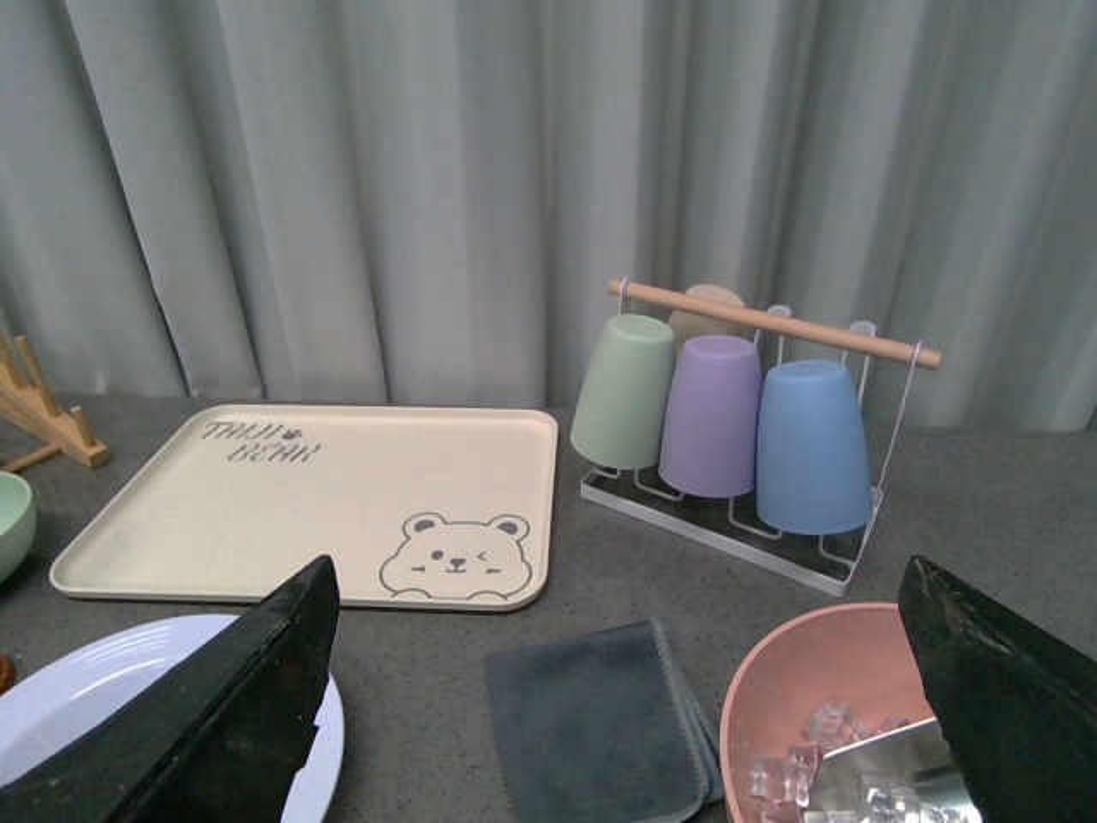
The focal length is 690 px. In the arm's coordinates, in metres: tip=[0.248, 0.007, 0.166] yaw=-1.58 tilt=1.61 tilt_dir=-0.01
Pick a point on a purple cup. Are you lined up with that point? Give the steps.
Purple cup: at (710, 427)
Spot straight below the gripper: below the image
Gap right in the image ≈ 0.100 m
Gap up in the image ≈ 0.352 m
Image right, in the arm's axes = (cos(yaw), sin(yaw)) = (cos(-1.58), sin(-1.58)) = (-0.009, -1.000)
Image up, in the arm's axes = (-sin(yaw), cos(yaw)) = (1.000, -0.009)
Move = gap right * image right + gap up * image up = 0.100 * (-0.009, -1.000) + 0.352 * (1.000, -0.009) = (0.351, -0.103) m
Goal = tip + move = (0.248, 0.007) + (0.351, -0.103) = (0.599, -0.096) m
Distance to move = sqrt(0.351^2 + (-0.103)^2) = 0.366 m
Lined up (within 0.02 m)? 0.366 >= 0.02, so no
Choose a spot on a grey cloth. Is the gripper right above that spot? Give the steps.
Grey cloth: at (604, 732)
Spot straight below the gripper: below the image
Gap right in the image ≈ 0.015 m
Gap up in the image ≈ 0.187 m
Image right, in the arm's axes = (cos(yaw), sin(yaw)) = (cos(-1.58), sin(-1.58)) = (-0.009, -1.000)
Image up, in the arm's axes = (-sin(yaw), cos(yaw)) = (1.000, -0.009)
Move = gap right * image right + gap up * image up = 0.015 * (-0.009, -1.000) + 0.187 * (1.000, -0.009) = (0.187, -0.017) m
Goal = tip + move = (0.248, 0.007) + (0.187, -0.017) = (0.435, -0.010) m
Distance to move = sqrt(0.187^2 + (-0.017)^2) = 0.188 m
Lined up (within 0.02 m)? 0.188 >= 0.02, so no
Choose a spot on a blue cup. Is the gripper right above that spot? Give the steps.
Blue cup: at (813, 489)
Spot straight below the gripper: below the image
Gap right in the image ≈ 0.161 m
Gap up in the image ≈ 0.304 m
Image right, in the arm's axes = (cos(yaw), sin(yaw)) = (cos(-1.58), sin(-1.58)) = (-0.009, -1.000)
Image up, in the arm's axes = (-sin(yaw), cos(yaw)) = (1.000, -0.009)
Move = gap right * image right + gap up * image up = 0.161 * (-0.009, -1.000) + 0.304 * (1.000, -0.009) = (0.303, -0.164) m
Goal = tip + move = (0.248, 0.007) + (0.303, -0.164) = (0.551, -0.157) m
Distance to move = sqrt(0.303^2 + (-0.164)^2) = 0.345 m
Lined up (within 0.02 m)? 0.345 >= 0.02, so no
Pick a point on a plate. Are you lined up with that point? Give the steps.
Plate: at (65, 698)
Spot straight below the gripper: below the image
Gap right in the image ≈ -0.305 m
Gap up in the image ≈ 0.198 m
Image right, in the arm's axes = (cos(yaw), sin(yaw)) = (cos(-1.58), sin(-1.58)) = (-0.009, -1.000)
Image up, in the arm's axes = (-sin(yaw), cos(yaw)) = (1.000, -0.009)
Move = gap right * image right + gap up * image up = -0.305 * (-0.009, -1.000) + 0.198 * (1.000, -0.009) = (0.201, 0.303) m
Goal = tip + move = (0.248, 0.007) + (0.201, 0.303) = (0.449, 0.310) m
Distance to move = sqrt(0.201^2 + 0.303^2) = 0.364 m
Lined up (within 0.02 m)? 0.364 >= 0.02, so no
